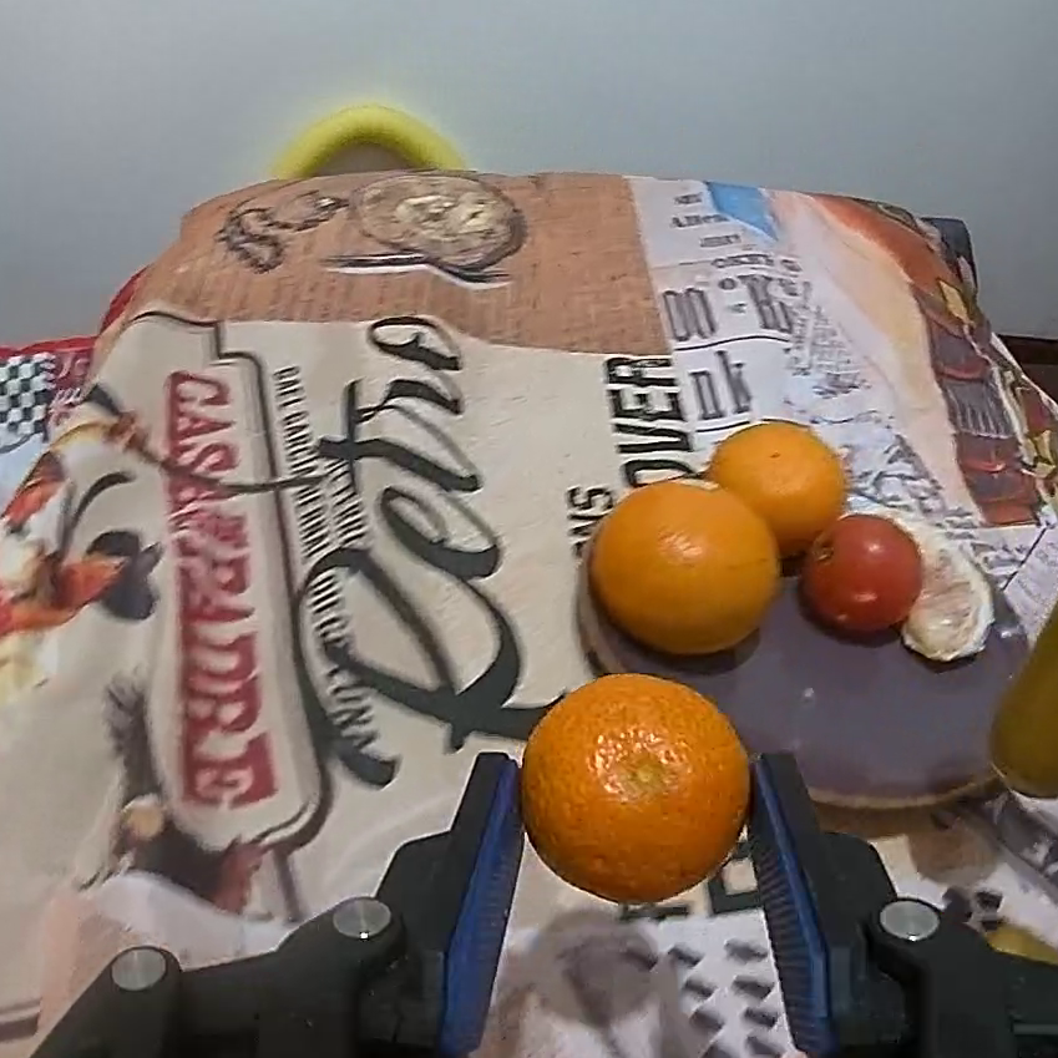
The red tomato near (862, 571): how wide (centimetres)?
5.0 cm
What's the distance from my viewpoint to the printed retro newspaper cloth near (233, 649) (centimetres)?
26.6 cm
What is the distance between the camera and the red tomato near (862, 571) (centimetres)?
29.6 cm
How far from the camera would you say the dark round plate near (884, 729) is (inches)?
10.9 in
